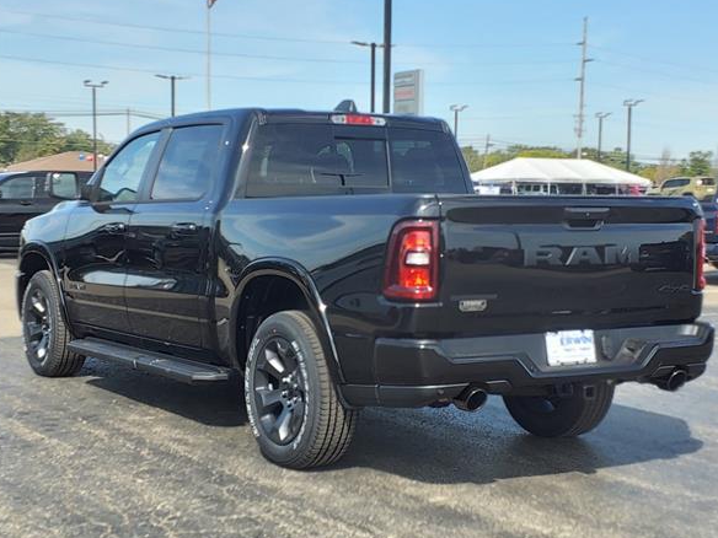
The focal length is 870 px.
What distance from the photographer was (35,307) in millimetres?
6790

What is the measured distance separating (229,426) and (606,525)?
2.44 m

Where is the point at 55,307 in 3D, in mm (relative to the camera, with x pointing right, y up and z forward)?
(-2247, -287, 6412)

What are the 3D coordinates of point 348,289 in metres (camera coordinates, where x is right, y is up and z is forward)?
(-0.05, -0.09, 3.95)

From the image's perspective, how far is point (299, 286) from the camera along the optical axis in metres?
4.25

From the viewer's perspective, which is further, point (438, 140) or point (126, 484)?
point (438, 140)

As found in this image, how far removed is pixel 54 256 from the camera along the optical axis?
6416 millimetres

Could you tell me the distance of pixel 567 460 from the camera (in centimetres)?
467

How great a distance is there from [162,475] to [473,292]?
1840 mm

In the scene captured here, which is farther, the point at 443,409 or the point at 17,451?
the point at 443,409

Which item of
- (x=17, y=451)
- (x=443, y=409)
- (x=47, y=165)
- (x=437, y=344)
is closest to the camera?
(x=437, y=344)

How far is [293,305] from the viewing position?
15.3 ft

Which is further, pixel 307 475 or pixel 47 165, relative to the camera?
pixel 47 165

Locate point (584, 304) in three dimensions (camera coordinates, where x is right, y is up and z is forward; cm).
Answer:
(106, -16, 406)

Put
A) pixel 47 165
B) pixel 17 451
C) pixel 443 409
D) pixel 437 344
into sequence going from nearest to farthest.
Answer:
pixel 437 344 → pixel 17 451 → pixel 443 409 → pixel 47 165

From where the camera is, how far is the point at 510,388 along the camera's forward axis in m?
3.91

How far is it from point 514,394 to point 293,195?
1822 millimetres

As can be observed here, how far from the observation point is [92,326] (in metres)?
6.11

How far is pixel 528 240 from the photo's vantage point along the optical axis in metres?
3.88

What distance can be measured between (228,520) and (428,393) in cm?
102

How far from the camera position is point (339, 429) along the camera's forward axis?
13.8 ft

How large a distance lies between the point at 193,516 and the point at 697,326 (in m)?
2.64

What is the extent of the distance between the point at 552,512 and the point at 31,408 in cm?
357
